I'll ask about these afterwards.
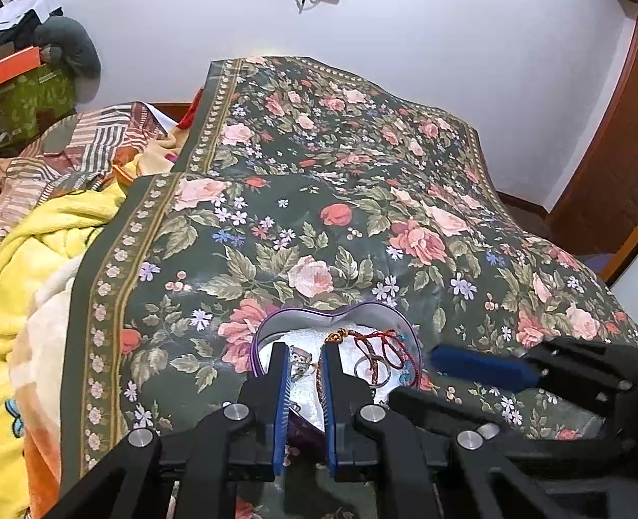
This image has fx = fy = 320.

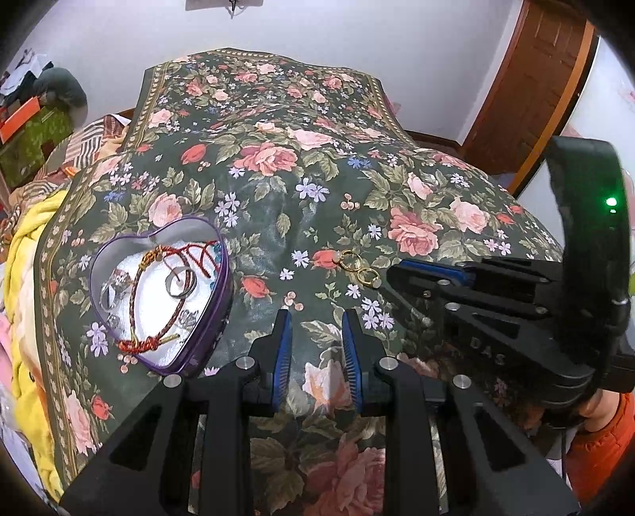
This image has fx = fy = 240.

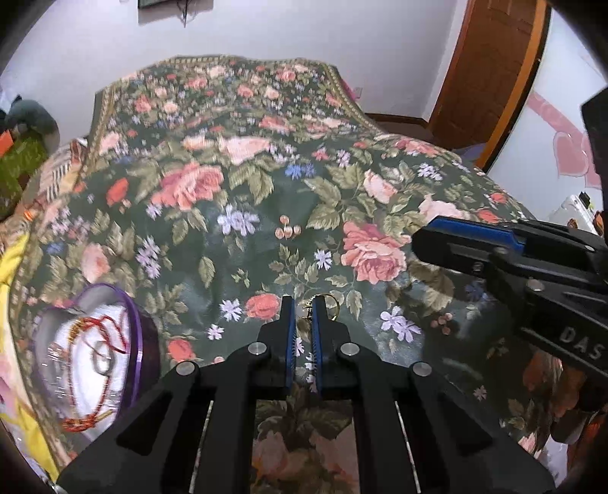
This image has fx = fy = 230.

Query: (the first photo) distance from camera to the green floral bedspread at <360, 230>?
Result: 27.0 cm.
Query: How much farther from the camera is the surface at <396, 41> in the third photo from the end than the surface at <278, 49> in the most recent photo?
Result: 15.8 cm.
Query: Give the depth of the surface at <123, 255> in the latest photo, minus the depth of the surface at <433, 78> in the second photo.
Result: -118.9 cm.
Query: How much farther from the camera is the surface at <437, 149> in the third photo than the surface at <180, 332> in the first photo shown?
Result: 7.0 cm.
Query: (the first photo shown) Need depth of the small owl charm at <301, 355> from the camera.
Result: 16.6 cm.
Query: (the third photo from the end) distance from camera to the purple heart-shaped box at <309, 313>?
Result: 18.5 cm.
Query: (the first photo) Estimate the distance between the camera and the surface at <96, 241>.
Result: 22.2 cm.
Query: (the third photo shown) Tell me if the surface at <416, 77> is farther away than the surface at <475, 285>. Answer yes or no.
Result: Yes.
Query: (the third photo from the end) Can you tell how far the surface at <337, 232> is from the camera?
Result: 26.7 cm.
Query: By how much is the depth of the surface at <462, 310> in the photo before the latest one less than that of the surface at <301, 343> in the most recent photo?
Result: 3.6 cm.
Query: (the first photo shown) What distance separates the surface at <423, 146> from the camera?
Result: 68.6 cm.
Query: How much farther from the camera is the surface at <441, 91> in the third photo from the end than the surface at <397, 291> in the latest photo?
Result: 122.5 cm.
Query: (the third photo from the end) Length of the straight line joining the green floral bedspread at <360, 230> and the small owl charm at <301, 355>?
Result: 13.7 cm.
